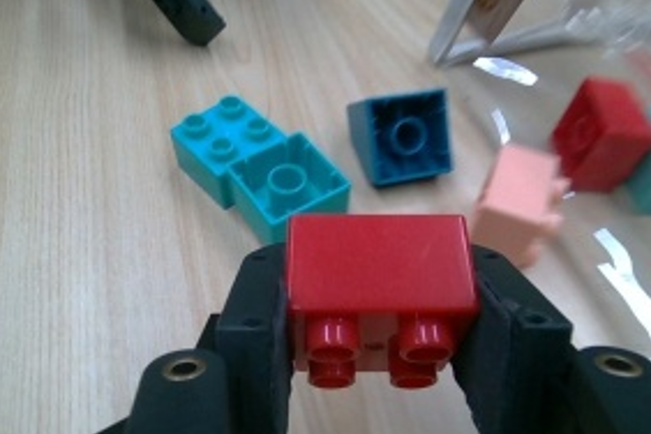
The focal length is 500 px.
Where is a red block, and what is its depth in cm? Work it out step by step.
Pixel: (379, 275)
Opposite edges: (289, 302), (476, 302)
Apparent span = 476 - 289 = 187 px
Physical span: about 3.1 cm
Depth = focal length * physical span / apparent span = 500 * 3.1 / 187 = 8.3 cm
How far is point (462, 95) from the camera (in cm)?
23.3
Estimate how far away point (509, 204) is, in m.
0.156
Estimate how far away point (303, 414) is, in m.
0.148
